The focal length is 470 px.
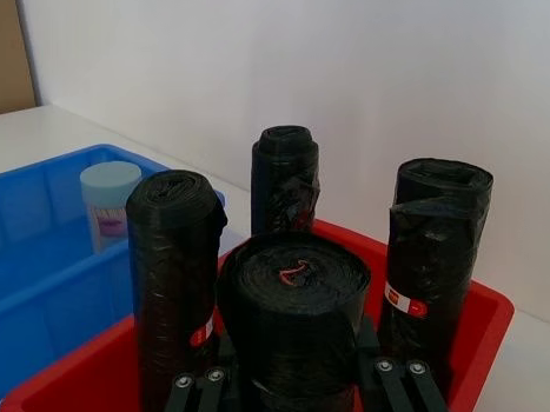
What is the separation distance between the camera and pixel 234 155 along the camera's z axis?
54.7 centimetres

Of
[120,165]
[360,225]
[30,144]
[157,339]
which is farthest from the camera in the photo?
[30,144]

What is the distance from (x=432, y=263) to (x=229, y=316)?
0.128 m

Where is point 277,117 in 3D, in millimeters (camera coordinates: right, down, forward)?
(3, -93, 482)

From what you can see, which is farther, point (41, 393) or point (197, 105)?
point (197, 105)

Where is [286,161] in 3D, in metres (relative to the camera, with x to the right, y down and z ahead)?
(0.007, -0.025, 0.265)

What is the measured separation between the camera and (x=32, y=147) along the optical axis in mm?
629

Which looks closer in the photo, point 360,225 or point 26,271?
point 26,271

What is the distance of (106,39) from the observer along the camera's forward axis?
0.614m

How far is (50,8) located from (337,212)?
1.715ft

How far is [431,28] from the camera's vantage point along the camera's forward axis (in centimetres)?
34.8

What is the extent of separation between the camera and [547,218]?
35.1 centimetres

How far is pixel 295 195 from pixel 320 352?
0.139 meters

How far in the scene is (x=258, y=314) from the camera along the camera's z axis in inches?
5.48

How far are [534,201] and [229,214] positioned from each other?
0.972ft

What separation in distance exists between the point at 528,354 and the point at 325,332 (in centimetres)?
28.2

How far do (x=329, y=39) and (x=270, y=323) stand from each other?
12.96 inches

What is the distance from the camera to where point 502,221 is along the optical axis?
1.230ft

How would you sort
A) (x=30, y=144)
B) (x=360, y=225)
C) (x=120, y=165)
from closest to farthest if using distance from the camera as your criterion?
(x=120, y=165)
(x=360, y=225)
(x=30, y=144)

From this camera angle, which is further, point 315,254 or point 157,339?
point 157,339

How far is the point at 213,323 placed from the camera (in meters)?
0.238

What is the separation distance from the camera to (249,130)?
51.7 cm

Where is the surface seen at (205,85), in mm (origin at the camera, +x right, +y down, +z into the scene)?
(-80, -139, 532)
